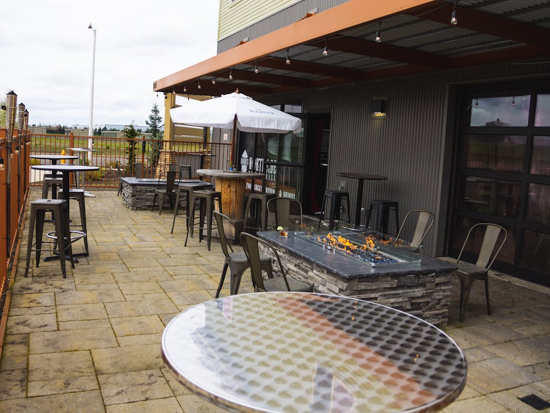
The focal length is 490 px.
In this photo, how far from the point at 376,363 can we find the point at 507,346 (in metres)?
2.54

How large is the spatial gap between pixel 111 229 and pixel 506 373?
5.79 metres

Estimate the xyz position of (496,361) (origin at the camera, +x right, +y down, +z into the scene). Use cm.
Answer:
(155, 109, 345)

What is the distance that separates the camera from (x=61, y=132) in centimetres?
1512

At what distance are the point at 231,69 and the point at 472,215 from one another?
431 centimetres

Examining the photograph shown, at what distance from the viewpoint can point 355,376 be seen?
1.59 m

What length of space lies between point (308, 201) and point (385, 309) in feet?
24.7

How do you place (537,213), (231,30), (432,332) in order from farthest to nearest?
(231,30), (537,213), (432,332)

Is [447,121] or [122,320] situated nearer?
[122,320]

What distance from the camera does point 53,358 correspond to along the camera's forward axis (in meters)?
3.06

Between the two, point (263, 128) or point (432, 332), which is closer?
point (432, 332)

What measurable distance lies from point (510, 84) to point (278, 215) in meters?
3.17

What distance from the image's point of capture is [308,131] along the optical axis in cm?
975

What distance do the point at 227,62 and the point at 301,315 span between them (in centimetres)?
609

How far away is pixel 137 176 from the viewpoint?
35.8 feet

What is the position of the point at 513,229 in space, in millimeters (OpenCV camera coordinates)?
(2822, 272, 5839)

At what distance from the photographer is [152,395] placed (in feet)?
8.88

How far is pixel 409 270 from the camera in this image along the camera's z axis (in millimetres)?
3809

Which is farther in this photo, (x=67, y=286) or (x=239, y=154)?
(x=239, y=154)

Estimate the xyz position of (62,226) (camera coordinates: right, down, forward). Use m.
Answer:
(-2.08, 0.20, 4.72)

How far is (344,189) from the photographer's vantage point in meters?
8.41

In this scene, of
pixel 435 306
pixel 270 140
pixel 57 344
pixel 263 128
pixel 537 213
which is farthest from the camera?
pixel 270 140

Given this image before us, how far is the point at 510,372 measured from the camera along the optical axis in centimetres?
330
